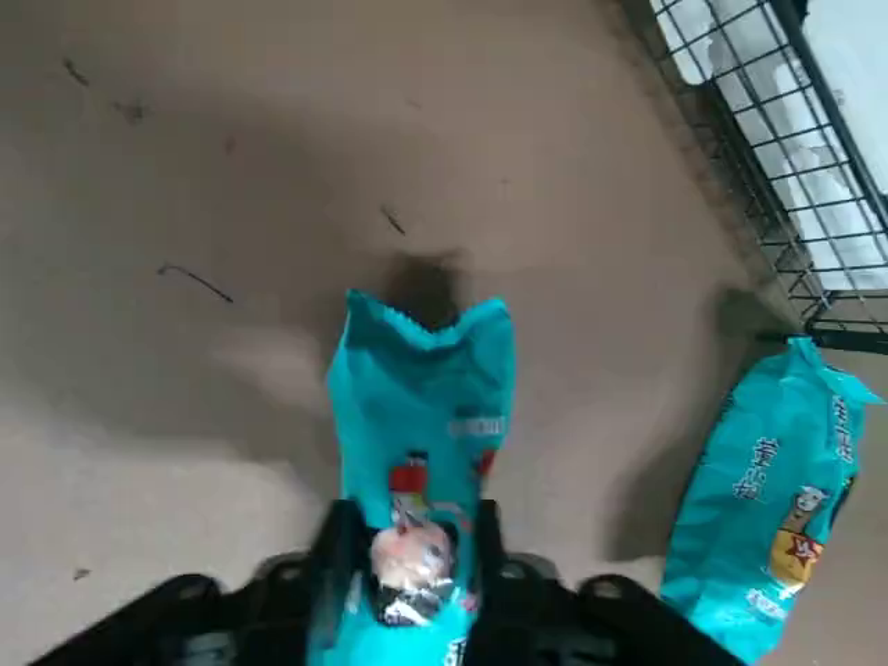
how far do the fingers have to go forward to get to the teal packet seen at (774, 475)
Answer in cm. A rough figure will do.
4
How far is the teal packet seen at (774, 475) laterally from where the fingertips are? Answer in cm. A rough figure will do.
right by 13
